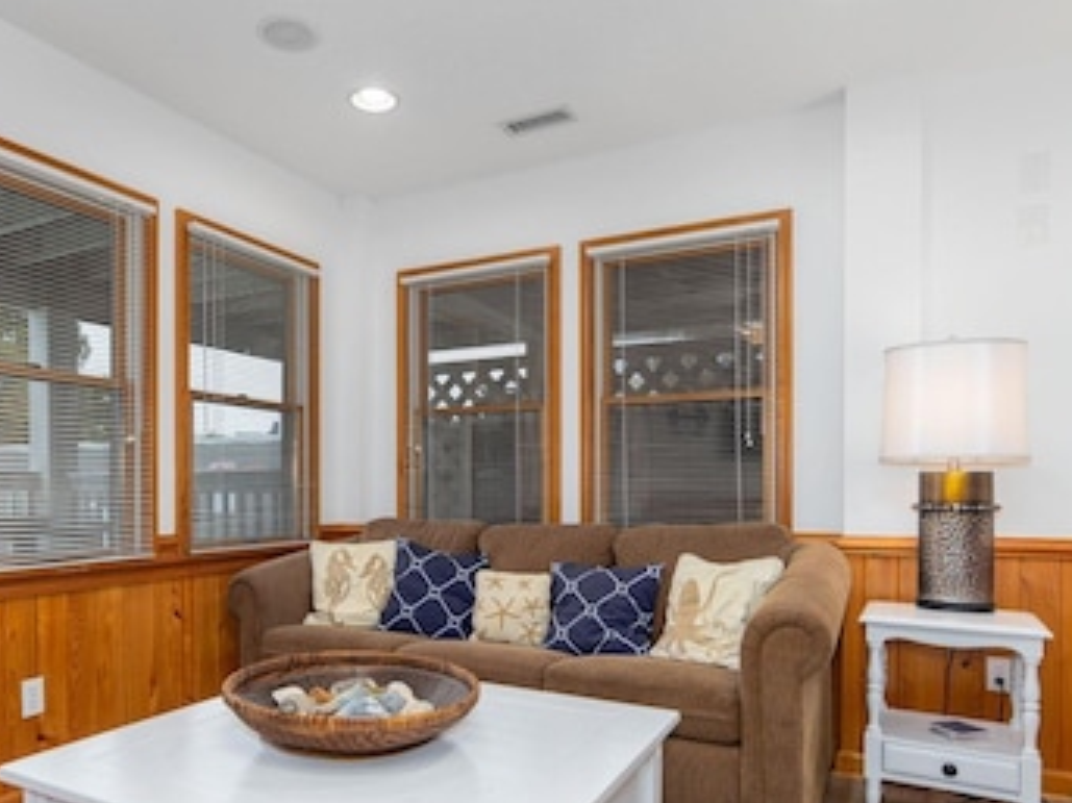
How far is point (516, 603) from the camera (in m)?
3.18
